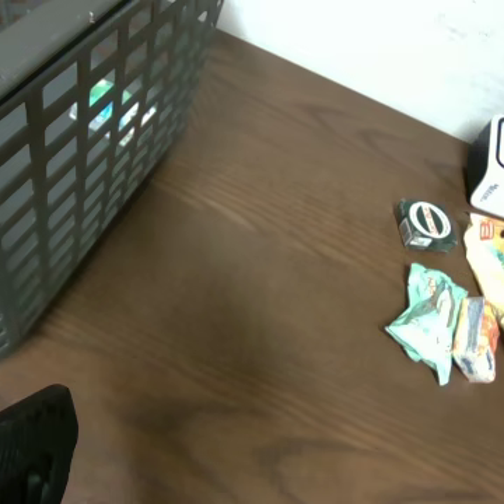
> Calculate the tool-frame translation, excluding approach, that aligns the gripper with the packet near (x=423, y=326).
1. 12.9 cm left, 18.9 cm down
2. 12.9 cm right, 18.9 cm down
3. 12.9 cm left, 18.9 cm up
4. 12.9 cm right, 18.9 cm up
2
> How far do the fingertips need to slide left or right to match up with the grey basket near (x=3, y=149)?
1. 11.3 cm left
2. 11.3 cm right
1
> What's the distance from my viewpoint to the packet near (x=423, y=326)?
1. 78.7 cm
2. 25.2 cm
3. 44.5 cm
3
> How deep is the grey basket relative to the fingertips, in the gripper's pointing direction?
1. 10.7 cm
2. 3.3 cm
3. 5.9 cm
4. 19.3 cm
1
